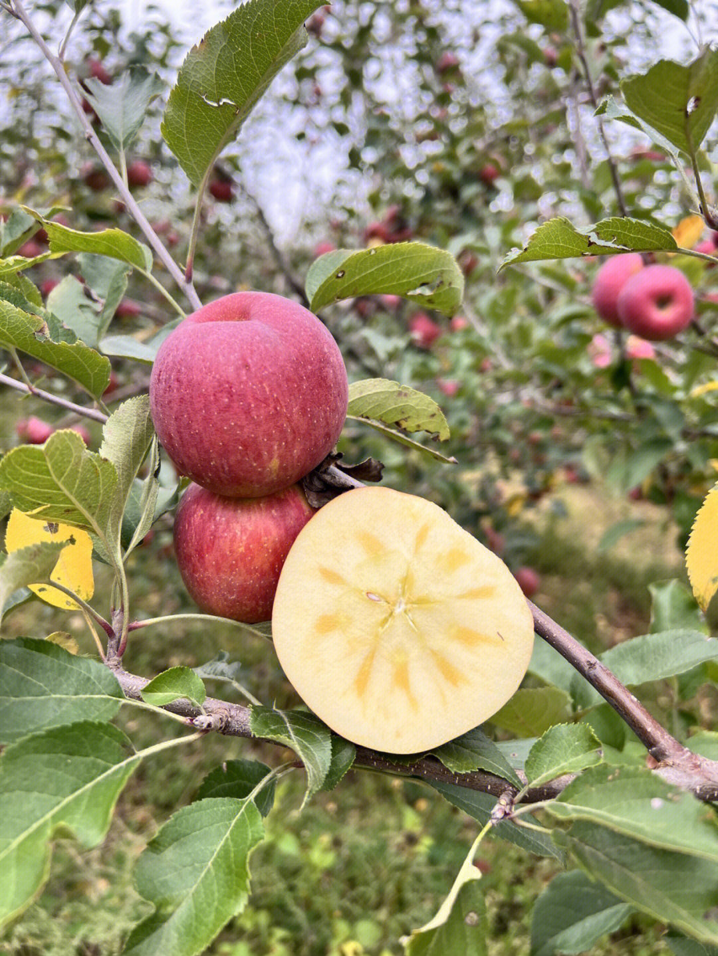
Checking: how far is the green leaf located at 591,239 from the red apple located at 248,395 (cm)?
14.6

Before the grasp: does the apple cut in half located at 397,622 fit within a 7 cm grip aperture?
no

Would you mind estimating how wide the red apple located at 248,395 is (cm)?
7.7

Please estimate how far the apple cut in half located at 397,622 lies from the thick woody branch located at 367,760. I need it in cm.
5.3

